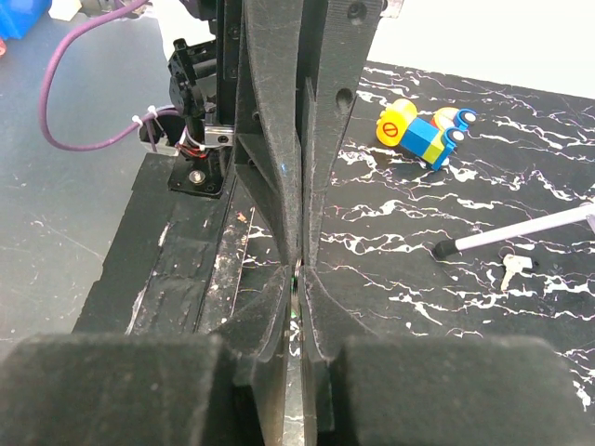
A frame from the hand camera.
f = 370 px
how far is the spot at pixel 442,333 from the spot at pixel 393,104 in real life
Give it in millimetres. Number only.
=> 308
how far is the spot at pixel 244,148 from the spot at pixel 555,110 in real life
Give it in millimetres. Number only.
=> 682
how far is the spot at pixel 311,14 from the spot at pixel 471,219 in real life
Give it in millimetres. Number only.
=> 423
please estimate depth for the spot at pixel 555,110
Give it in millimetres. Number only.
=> 637
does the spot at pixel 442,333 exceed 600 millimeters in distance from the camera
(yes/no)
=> No.
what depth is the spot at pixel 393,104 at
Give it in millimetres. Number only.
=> 507
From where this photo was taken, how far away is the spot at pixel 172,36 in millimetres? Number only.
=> 382
